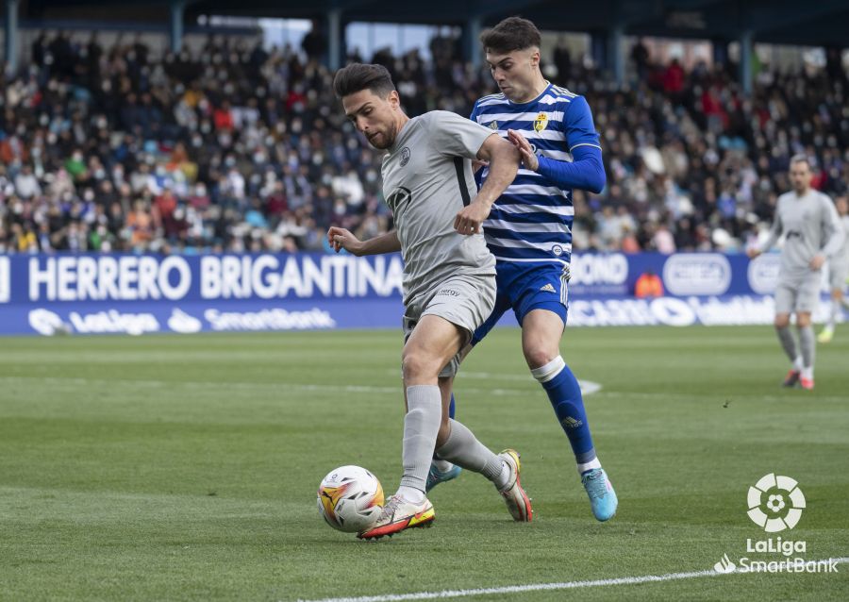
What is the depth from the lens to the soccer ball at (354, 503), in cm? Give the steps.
Opposite edges: (316, 499), (385, 499)
Actual size parallel to the image plane ≈ 27.7 cm
Size in the image = 385 − 316 = 69 px
Focal length ≈ 3060 px
Distance = focal length × actual size / size in the image = 3060 × 27.7 / 69 = 1228.4 cm
